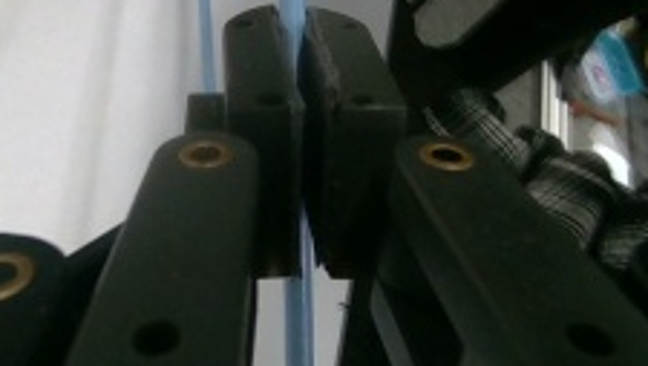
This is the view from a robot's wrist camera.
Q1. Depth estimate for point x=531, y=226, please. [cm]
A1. 7.1 cm.

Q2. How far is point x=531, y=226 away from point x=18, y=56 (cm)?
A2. I'd say 19.5 cm.

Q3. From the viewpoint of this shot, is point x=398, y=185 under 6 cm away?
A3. No.

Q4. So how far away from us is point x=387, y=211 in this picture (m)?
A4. Looks like 0.091 m.

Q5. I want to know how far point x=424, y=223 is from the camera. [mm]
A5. Somewhere near 73 mm.

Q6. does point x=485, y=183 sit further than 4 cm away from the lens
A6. Yes.

